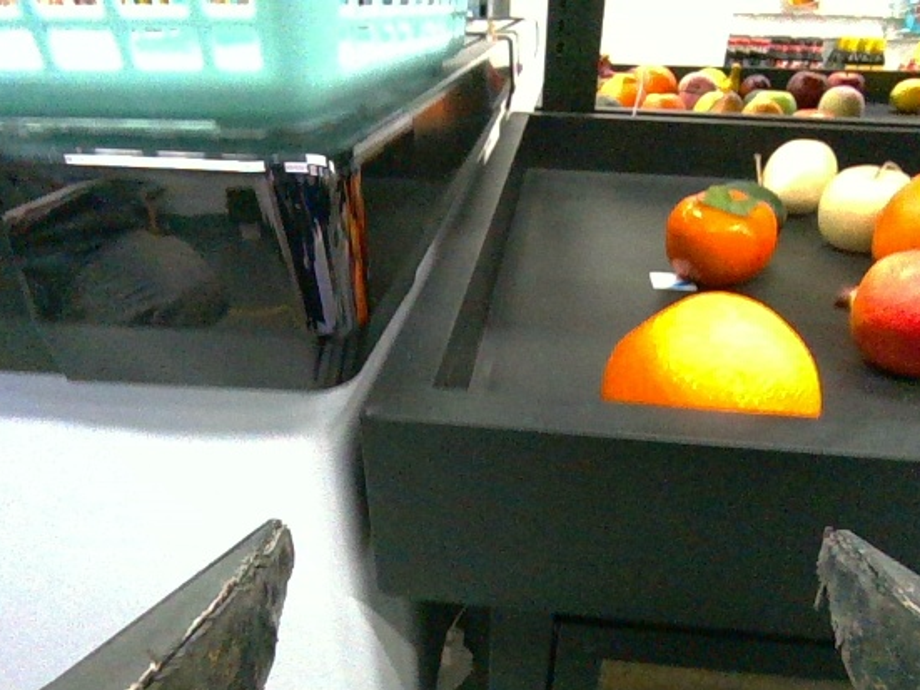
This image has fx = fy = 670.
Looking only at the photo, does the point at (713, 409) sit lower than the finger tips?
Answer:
No.
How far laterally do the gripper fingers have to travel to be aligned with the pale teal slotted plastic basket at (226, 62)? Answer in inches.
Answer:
Best guess: 3.5 in left.
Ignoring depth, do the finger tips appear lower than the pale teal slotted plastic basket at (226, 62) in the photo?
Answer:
Yes.
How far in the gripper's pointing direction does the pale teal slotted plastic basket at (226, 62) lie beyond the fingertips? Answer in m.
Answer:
Approx. 0.145 m.
